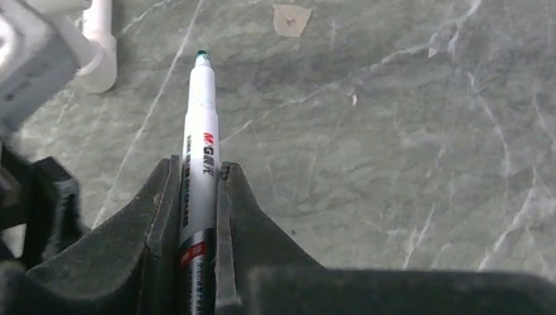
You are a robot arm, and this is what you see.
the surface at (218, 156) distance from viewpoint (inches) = 5.8
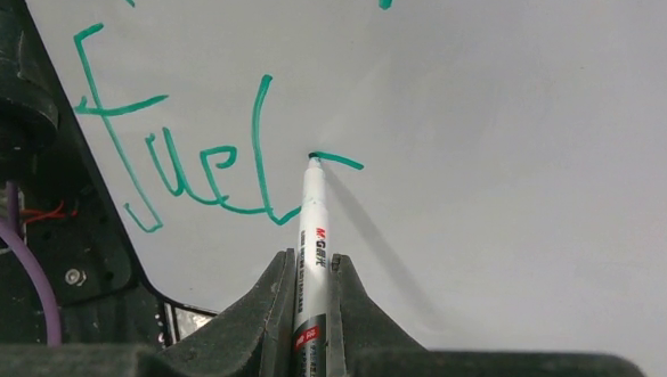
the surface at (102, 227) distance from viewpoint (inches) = 13.1
